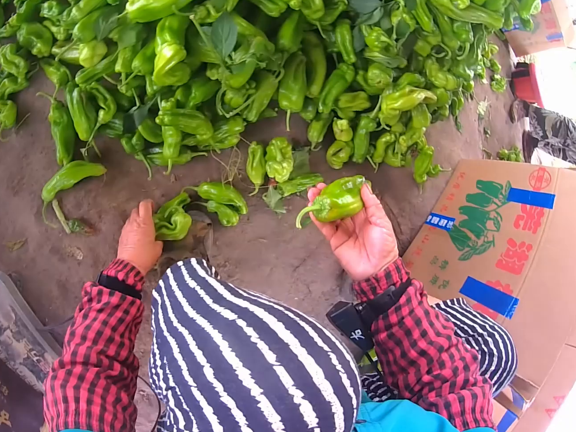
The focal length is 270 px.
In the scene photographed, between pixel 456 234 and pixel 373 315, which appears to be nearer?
pixel 373 315

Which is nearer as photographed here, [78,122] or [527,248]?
[78,122]

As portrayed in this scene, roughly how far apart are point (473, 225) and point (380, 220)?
1.491 feet

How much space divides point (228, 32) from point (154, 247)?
34.1cm

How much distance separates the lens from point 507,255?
45.4cm

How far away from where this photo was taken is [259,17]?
0.380 metres

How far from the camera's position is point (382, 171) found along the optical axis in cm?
66.7

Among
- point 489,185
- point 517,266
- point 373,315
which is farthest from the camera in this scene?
point 489,185

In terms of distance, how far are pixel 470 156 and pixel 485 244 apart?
42.1 centimetres

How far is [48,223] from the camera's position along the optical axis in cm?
35.6

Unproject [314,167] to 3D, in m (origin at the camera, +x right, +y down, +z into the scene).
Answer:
(0.057, -0.105, 0.580)

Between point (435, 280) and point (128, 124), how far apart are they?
28.40 inches

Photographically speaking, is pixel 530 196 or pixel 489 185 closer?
pixel 530 196

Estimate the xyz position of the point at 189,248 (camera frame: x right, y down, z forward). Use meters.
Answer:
(-0.171, 0.057, 0.453)

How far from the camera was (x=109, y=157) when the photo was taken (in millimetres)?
416

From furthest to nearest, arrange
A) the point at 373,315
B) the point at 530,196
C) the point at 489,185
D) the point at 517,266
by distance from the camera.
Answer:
the point at 489,185 → the point at 530,196 → the point at 517,266 → the point at 373,315

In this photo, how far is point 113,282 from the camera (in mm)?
311

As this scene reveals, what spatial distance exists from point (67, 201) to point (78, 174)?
6.7 cm

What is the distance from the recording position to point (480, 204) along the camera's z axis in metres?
0.587

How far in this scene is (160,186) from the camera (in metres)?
0.470

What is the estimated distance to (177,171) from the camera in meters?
0.483

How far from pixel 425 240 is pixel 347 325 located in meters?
0.489

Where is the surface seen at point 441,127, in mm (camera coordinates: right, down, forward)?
(462, -263, 693)
